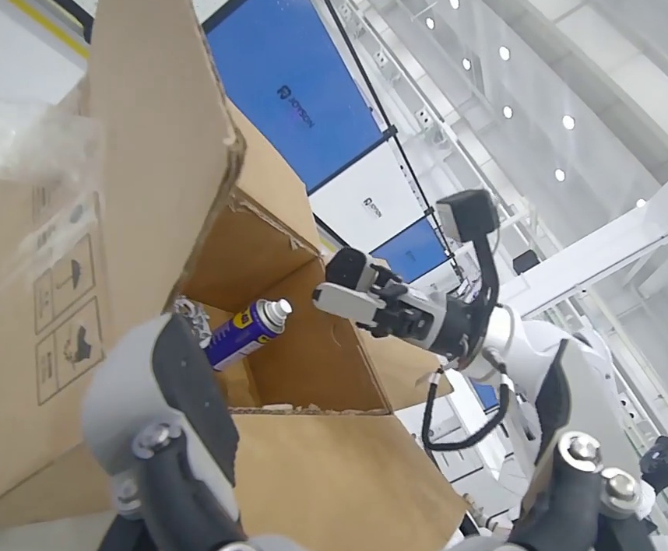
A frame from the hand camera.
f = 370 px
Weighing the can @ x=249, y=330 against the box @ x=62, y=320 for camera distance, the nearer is the box.
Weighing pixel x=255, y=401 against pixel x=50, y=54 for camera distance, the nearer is pixel x=255, y=401.
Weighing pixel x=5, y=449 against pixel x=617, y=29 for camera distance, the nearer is pixel x=5, y=449.
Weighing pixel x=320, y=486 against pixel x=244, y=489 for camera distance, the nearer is pixel x=244, y=489.
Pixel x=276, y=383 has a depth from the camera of 482 mm.
